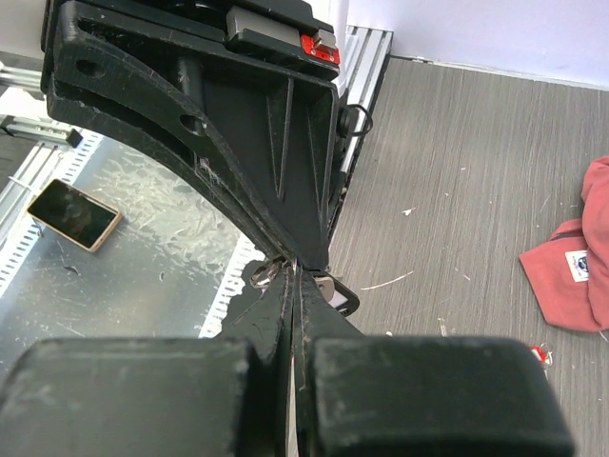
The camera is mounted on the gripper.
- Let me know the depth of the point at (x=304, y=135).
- It's about 16.2 centimetres away.
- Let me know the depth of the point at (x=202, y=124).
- It's about 12.3 centimetres away.
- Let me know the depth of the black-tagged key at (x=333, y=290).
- It's about 17.1 centimetres away.
